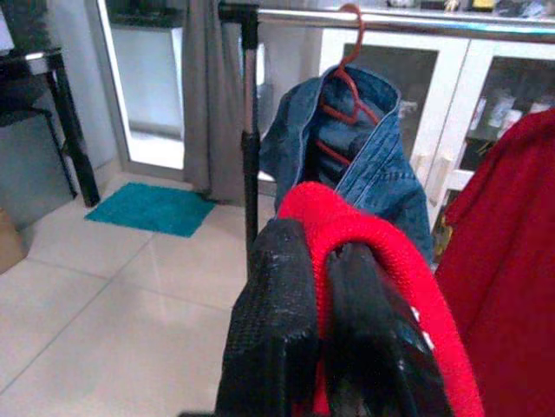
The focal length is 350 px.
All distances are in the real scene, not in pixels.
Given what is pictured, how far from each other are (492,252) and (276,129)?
443mm

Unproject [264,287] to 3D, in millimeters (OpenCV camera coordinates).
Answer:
(-3, 14, 63)

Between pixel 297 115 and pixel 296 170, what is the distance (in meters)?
0.097

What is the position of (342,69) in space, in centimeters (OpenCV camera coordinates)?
(8.1, -18.5, 46.8)

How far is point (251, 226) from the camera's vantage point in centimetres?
62.6

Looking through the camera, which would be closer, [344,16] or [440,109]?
[344,16]

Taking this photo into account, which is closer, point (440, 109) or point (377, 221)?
point (377, 221)

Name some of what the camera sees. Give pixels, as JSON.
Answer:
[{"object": "red collar", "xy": [381, 261]}]

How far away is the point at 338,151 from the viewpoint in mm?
512

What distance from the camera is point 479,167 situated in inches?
24.00

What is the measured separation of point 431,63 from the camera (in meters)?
0.904

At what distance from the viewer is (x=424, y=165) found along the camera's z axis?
101.1 cm

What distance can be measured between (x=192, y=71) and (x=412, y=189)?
111.0 cm

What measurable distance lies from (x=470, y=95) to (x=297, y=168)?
66.5 centimetres

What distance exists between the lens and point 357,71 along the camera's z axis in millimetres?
466

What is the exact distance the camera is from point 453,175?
3.341 ft

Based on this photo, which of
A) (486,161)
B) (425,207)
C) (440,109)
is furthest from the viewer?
(440,109)

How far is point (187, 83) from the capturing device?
1311 mm
